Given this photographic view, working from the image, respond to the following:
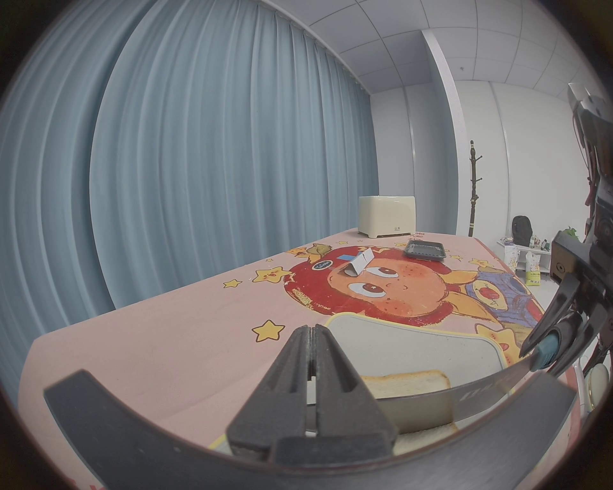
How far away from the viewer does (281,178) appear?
3.351ft

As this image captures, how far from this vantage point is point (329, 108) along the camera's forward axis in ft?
4.487

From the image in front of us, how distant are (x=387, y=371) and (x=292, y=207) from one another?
1128 millimetres

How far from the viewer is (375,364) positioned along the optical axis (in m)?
0.118

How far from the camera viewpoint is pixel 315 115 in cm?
123.4

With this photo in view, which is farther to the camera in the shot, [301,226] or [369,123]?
[369,123]

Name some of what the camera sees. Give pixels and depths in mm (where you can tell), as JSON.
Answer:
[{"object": "bread", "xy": [409, 383], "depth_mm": 89}, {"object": "blade", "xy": [460, 399]}]

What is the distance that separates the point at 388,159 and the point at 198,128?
2576mm

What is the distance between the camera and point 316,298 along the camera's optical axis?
0.242 m

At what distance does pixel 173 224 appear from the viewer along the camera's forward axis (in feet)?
2.063

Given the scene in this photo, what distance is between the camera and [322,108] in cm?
128.7

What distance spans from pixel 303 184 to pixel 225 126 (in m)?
0.669

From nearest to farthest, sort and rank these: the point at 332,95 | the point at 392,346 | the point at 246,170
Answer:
the point at 392,346
the point at 246,170
the point at 332,95

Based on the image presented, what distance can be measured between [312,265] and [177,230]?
0.663m

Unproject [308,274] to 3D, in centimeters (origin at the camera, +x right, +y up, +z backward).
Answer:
(0.6, -6.3, -32.7)

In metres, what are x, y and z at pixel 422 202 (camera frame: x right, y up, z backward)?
(1.711, 0.599, -2.089)

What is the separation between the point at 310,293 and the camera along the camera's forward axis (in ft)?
0.840

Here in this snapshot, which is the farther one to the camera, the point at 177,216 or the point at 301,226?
the point at 301,226
